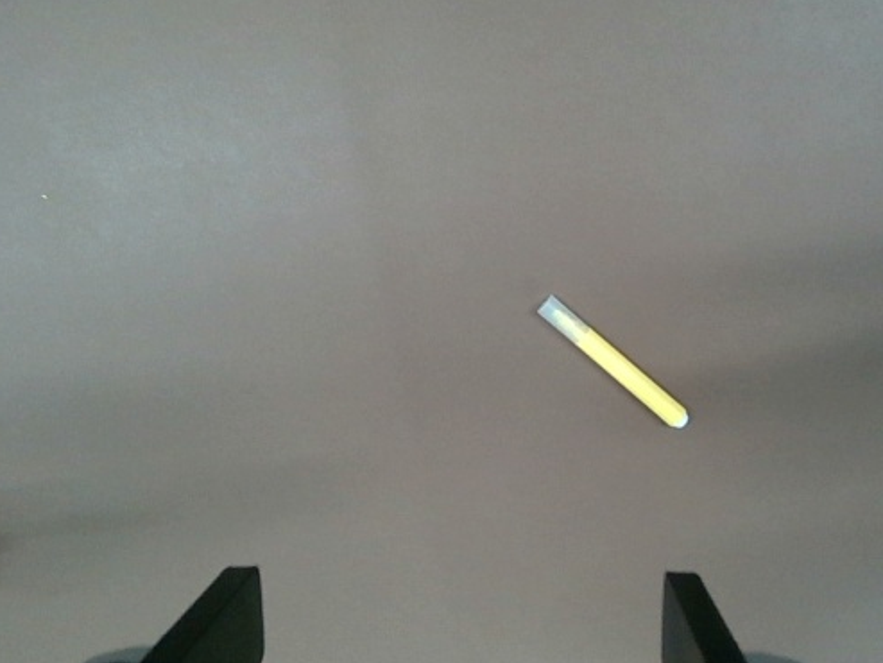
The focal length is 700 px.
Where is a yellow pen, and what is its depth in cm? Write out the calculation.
Location: (611, 364)
Edges: (542, 301), (687, 425)
Apparent size = √((687 - 542)² + (425 - 301)²) = 191 px
True size ≈ 13.7 cm
Distance = focal length × true size / apparent size = 700 × 13.7 / 191 = 50.2 cm
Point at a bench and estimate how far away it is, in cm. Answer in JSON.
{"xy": [206, 172], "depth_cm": 46.8}
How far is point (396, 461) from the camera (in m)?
0.514
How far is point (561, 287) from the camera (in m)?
0.484
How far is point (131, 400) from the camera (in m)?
0.504
